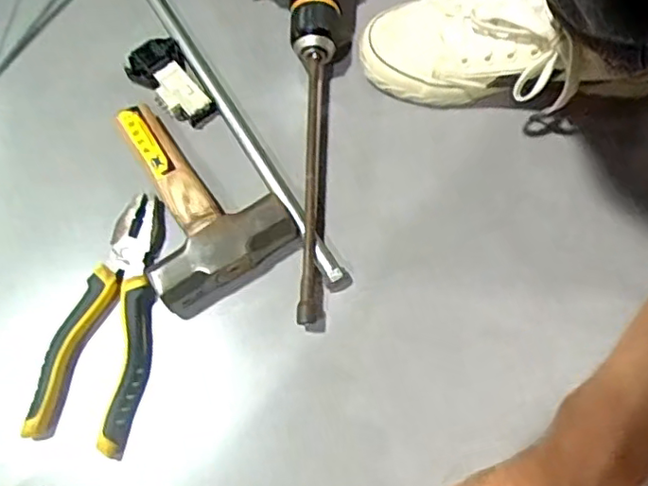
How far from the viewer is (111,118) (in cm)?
51.3

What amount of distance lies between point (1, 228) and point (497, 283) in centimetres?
39.4

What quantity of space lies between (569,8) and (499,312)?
222mm

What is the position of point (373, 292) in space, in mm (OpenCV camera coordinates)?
(38, 39, 479)

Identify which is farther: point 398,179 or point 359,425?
point 398,179

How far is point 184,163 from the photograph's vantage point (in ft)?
1.599

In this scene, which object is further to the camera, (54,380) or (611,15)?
(54,380)

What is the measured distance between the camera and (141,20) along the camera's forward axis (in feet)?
1.773

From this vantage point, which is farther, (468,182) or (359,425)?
(468,182)

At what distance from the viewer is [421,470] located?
432 millimetres

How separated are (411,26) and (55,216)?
0.328 m

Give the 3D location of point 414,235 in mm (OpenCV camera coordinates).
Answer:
(73, -6, 498)

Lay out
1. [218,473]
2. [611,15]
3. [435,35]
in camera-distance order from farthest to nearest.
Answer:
[435,35]
[218,473]
[611,15]

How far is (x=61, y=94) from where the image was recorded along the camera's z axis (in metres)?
0.529

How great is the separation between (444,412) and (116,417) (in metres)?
0.232

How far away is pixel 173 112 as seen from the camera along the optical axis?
0.516 metres

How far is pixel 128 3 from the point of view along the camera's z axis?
1.780 ft

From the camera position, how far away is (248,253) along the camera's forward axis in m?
0.452

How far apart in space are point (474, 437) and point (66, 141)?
0.402m

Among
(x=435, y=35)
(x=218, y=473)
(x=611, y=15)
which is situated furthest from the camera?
(x=435, y=35)

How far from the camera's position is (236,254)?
450 millimetres

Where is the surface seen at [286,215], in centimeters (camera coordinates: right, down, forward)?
(-2.8, -2.1, 46.5)

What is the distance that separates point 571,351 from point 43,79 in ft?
1.596
